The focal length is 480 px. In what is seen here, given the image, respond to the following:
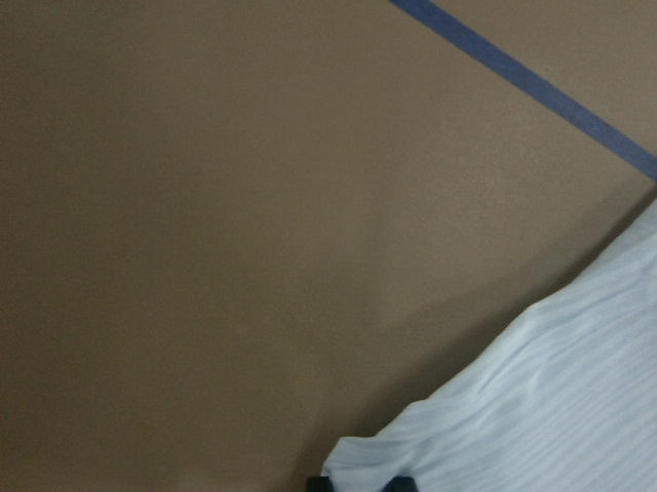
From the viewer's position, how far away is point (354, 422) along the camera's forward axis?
162 mm

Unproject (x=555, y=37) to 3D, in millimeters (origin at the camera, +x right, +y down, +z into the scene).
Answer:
(94, -88, 197)

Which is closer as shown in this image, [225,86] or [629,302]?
[225,86]

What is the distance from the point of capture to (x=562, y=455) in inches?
7.01

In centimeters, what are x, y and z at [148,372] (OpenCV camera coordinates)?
(-5.5, 3.8, 14.6)

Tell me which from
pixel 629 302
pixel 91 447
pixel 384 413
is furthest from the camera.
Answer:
pixel 629 302

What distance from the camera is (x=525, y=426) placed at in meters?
0.174

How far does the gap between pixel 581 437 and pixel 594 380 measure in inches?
0.86

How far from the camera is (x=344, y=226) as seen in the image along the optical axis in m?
0.166

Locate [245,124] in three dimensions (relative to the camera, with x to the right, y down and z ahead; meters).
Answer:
(-0.028, -0.042, 0.161)

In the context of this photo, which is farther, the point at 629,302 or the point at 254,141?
the point at 629,302

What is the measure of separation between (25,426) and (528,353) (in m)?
0.165

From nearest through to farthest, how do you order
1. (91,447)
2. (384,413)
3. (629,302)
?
(91,447)
(384,413)
(629,302)

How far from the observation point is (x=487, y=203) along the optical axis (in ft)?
0.597

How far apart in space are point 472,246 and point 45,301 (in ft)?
0.470

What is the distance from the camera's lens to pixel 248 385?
0.503 ft

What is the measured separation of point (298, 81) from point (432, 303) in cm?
9.2

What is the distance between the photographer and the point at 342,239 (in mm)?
165

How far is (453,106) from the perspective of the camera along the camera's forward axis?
182 mm

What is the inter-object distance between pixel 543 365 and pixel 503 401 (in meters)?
0.022

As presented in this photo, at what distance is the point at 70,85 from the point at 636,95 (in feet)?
0.714

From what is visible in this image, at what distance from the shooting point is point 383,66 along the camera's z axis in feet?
0.577
